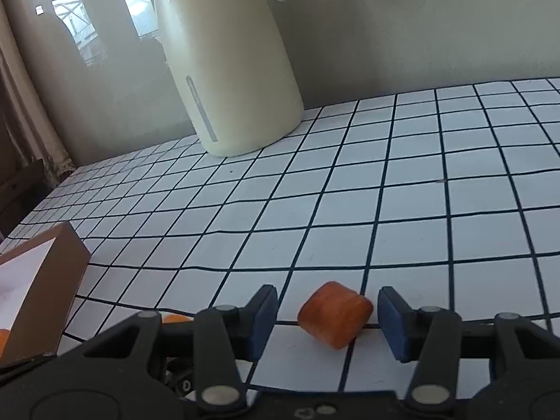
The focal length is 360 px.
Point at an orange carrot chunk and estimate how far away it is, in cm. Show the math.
Position in the image: (336, 314)
Edge pixels: (310, 295), (359, 332)
Apparent size = sqrt((359 - 310)**2 + (332 - 295)**2) = 61 px
Physical size ~ 2.8 cm
Distance from the camera = focal length * physical size / apparent size = 360 * 2.8 / 61 = 16.5 cm
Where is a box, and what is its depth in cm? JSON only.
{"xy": [49, 282], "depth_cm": 22.4}
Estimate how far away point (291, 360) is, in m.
0.164
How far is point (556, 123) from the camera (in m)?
0.265
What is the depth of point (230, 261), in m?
0.241
